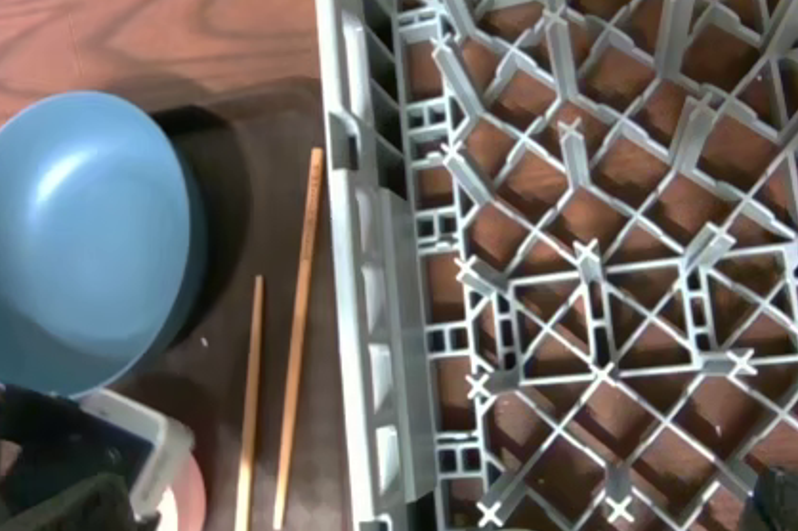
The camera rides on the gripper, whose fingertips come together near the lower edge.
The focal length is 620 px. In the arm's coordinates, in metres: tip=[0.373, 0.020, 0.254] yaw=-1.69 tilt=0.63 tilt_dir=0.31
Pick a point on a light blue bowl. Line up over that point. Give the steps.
Light blue bowl: at (75, 243)
Spot straight below the gripper: (563, 423)
Error right in the image ≈ -0.345 m
Error up in the image ≈ 0.118 m
Image right, in the arm's axes = (cos(yaw), sin(yaw)) = (cos(-1.69), sin(-1.69)) = (-0.119, -0.993)
Image up, in the arm's axes = (-sin(yaw), cos(yaw)) = (0.993, -0.119)
Move = error right × image right + error up × image up = -0.345 × (-0.119, -0.993) + 0.118 × (0.993, -0.119) = (0.158, 0.329) m
Target = tip + move = (0.373, 0.020) + (0.158, 0.329) = (0.531, 0.349) m
Distance to move = √(0.158² + 0.329²) = 0.365 m
Lined up before moving (within 0.02 m)? 0.365 ≥ 0.02, so no
